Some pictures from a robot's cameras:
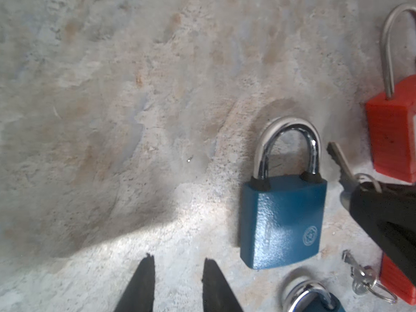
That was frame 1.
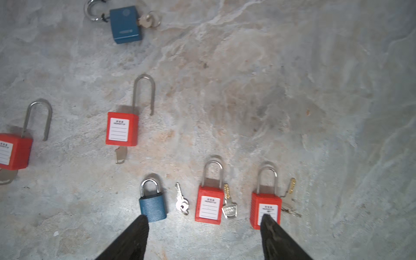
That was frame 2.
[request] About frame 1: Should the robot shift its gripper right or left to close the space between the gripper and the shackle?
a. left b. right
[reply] b
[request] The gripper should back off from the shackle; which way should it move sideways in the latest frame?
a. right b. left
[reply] a
